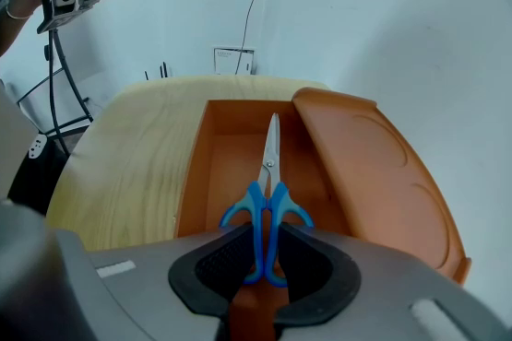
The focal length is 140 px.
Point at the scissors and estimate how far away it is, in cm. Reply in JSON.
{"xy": [256, 202], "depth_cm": 10.7}
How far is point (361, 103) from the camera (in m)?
0.17
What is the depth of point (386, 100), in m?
0.23
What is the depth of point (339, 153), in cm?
11.3
